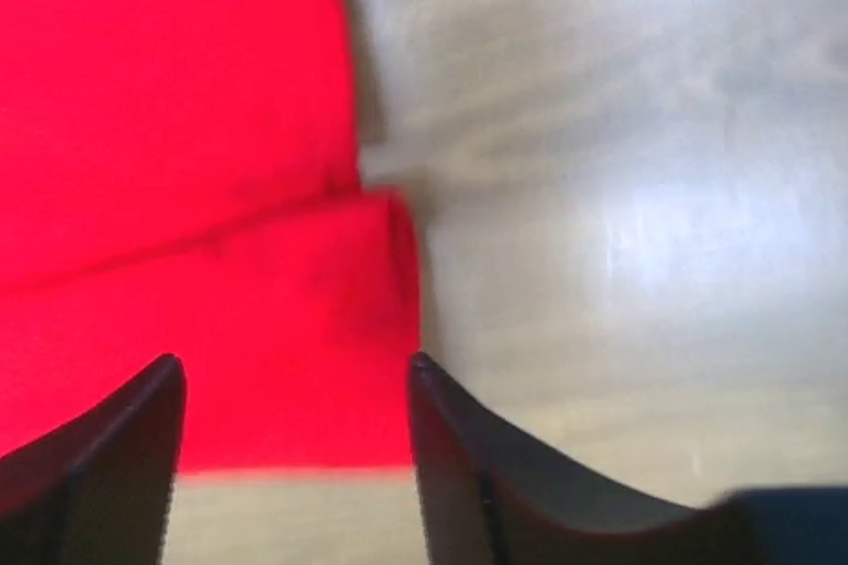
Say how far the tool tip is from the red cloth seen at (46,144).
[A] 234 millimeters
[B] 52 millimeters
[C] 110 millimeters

[C] 110 millimeters

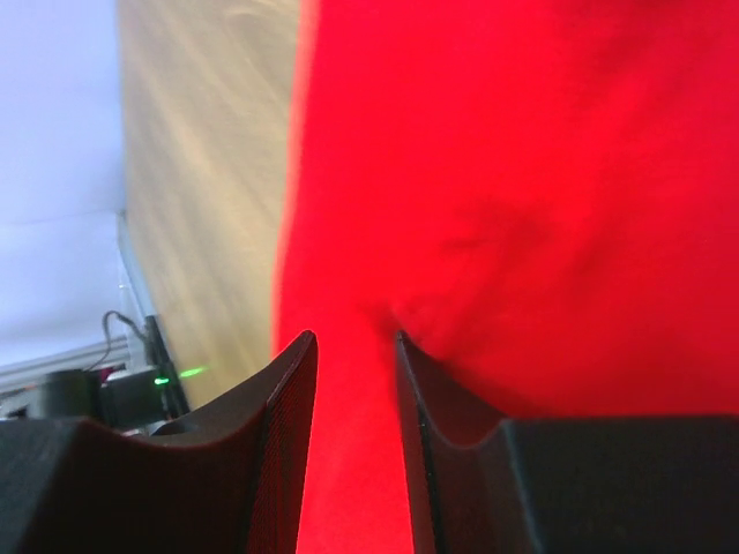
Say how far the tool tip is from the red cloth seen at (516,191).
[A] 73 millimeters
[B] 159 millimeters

[A] 73 millimeters

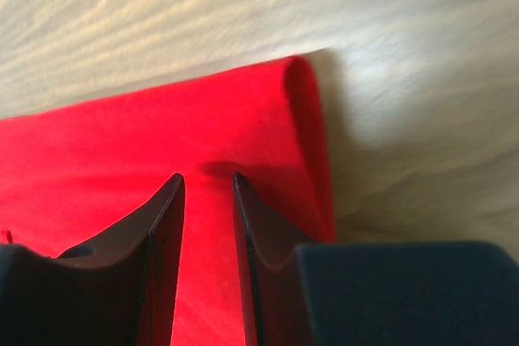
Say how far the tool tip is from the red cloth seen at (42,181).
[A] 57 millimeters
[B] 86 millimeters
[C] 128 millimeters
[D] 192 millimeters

[D] 192 millimeters

